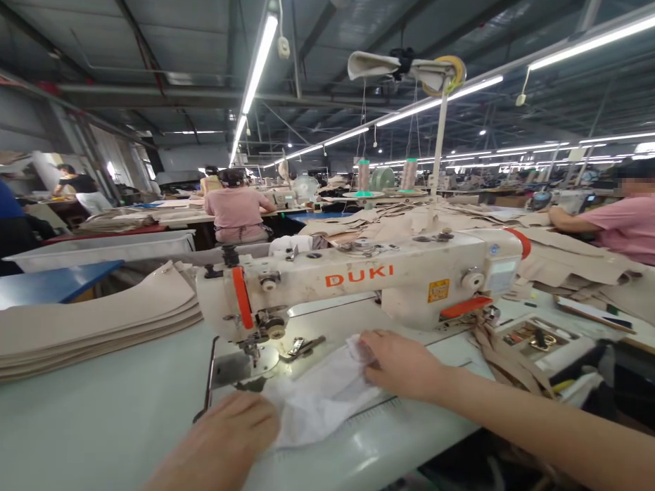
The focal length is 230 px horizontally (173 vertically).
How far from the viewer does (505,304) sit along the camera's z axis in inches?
19.12

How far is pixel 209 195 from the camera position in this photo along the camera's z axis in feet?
5.347

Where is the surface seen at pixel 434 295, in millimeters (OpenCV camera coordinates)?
(186, 116, 391)

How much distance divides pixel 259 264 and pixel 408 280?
0.229 meters

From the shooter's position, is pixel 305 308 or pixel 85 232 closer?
pixel 305 308

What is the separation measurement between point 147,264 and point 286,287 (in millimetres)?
1103

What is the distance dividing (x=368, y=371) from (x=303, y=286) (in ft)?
0.610

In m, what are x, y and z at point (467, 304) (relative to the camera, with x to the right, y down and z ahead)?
(0.253, 0.141, 0.402)

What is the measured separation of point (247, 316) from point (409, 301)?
0.279 meters

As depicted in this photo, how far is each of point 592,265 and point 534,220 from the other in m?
0.809

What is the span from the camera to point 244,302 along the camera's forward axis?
0.249 meters

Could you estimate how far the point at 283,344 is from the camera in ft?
1.330

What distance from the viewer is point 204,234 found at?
2.054 meters

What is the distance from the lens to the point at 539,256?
676mm

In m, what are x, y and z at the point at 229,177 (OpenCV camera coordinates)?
(-0.658, -0.613, 1.539)

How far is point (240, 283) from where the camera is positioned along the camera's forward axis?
242mm

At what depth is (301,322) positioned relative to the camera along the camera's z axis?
0.459 m

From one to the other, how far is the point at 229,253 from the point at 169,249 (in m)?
1.143

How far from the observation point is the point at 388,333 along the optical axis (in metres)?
0.340
